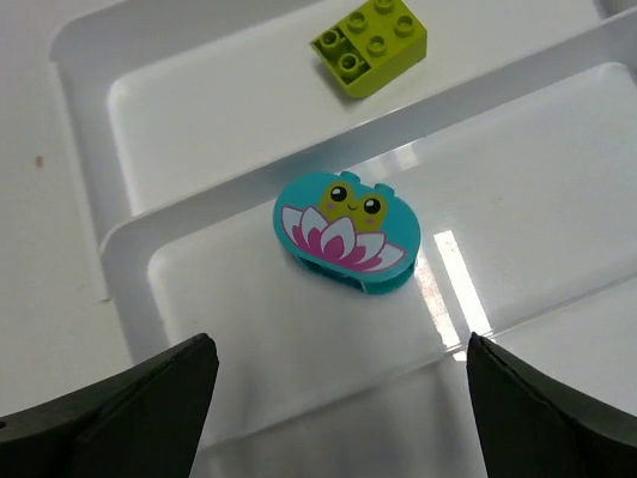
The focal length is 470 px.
Question: gap between jaw tips and the yellow-green square brick at column 377, row 42? [metres]
Answer: Around 0.155 m

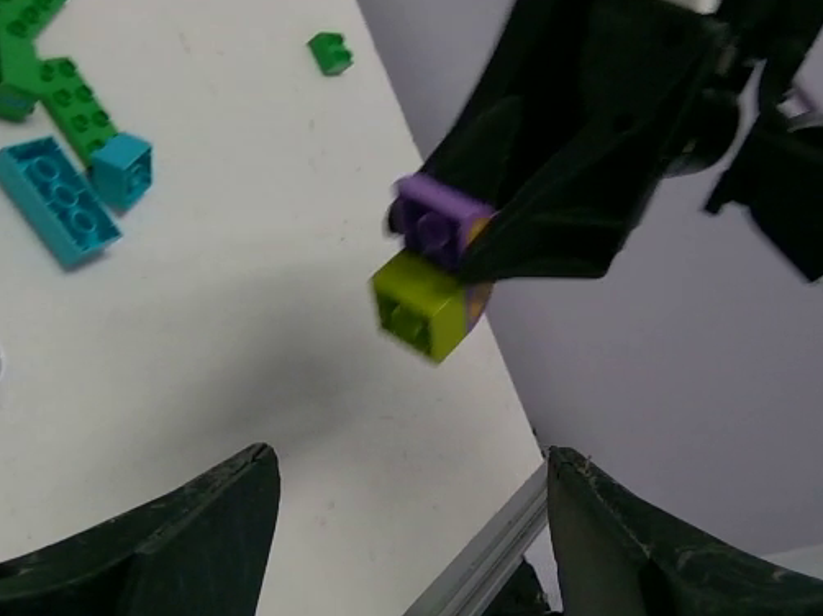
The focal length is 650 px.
Question: gap between jaw tips and the purple brick at column 436, row 218? [metres]
Answer: Around 0.117 m

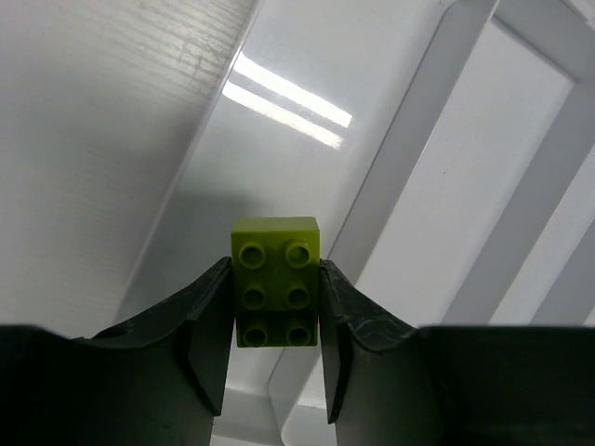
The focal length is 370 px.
Question: gap between jaw tips and the yellow-green brick at column 275, row 250? [metres]
Answer: Around 0.020 m

